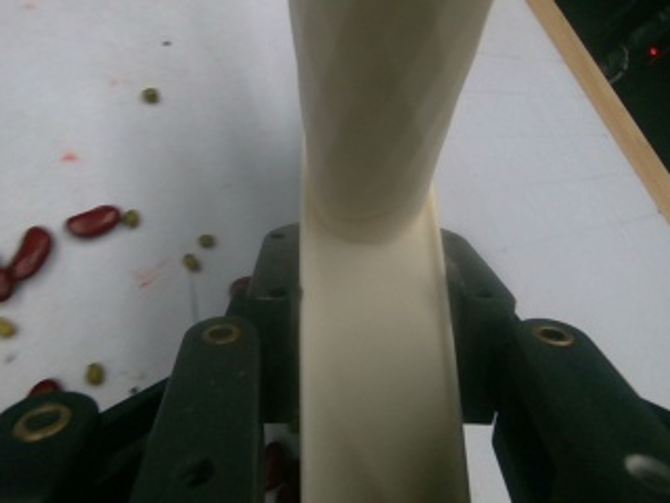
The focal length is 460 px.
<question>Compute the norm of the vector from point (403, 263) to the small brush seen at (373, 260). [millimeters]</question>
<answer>6 millimeters</answer>
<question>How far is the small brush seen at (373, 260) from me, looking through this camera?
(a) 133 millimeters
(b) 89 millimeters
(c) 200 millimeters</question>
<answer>b</answer>
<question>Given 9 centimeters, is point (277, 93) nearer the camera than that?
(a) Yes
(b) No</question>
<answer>b</answer>
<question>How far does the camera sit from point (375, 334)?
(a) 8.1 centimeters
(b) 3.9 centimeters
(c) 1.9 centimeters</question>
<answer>a</answer>
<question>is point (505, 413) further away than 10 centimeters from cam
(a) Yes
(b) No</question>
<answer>b</answer>
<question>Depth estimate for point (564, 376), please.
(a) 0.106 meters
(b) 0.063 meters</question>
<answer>b</answer>
